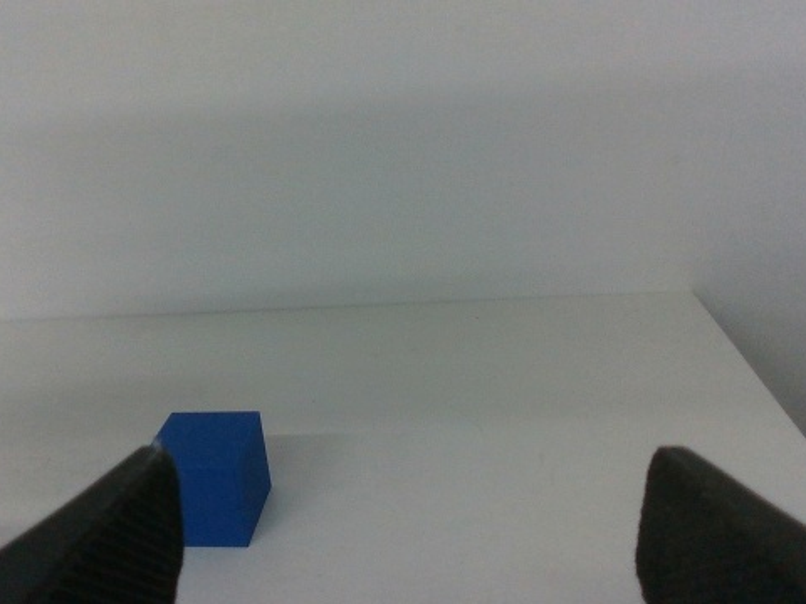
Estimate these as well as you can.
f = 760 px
<question>How far would my fingertips travel in a straight line to get to the blue cube @ (212, 442)?
[A] 29 cm
[B] 47 cm</question>
<answer>[A]</answer>
